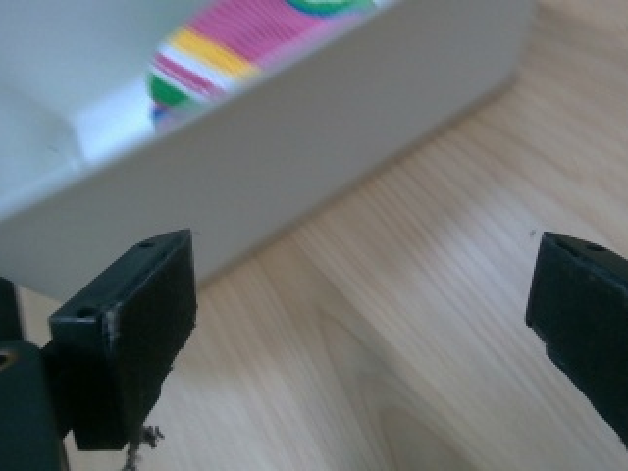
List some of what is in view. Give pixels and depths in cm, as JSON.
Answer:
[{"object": "cloth", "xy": [240, 40], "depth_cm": 23.4}, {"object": "bin wall", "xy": [297, 148], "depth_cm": 17.1}]

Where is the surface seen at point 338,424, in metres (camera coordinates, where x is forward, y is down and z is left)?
(0.157, 0.070, -0.009)

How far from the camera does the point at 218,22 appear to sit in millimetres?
241

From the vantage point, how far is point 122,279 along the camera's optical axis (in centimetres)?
7.4

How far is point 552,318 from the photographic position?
8.7 cm

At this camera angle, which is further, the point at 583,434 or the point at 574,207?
the point at 574,207

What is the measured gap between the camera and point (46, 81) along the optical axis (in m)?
0.28

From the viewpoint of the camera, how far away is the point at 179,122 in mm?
136

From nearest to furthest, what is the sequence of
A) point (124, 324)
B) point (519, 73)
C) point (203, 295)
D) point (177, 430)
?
1. point (124, 324)
2. point (177, 430)
3. point (203, 295)
4. point (519, 73)

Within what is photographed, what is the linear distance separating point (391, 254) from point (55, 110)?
0.25m

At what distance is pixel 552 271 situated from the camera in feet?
0.28

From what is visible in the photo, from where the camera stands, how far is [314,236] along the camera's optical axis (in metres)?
0.20

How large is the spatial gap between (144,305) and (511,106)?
0.21 meters

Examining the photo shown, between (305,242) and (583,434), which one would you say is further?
(305,242)

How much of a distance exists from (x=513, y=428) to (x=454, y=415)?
19 millimetres

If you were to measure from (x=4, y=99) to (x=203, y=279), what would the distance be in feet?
0.59

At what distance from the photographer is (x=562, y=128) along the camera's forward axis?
0.663 feet

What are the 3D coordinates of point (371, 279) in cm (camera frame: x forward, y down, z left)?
(18.4, 1.9, -2.5)
